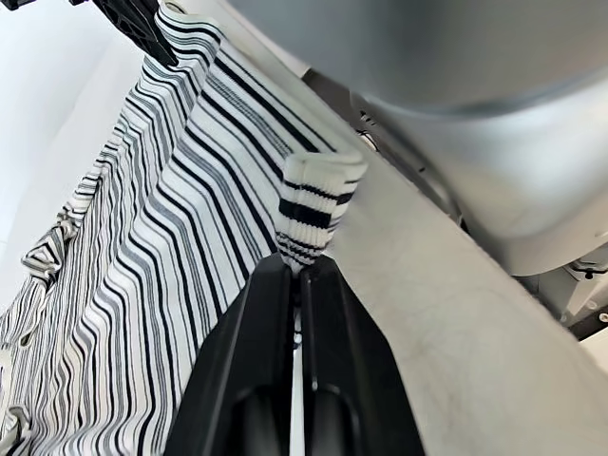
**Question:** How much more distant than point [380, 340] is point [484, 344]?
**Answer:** 2.7 centimeters

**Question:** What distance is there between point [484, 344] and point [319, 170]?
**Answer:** 7.3 centimeters

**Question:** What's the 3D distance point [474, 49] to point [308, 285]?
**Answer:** 9.6 centimeters

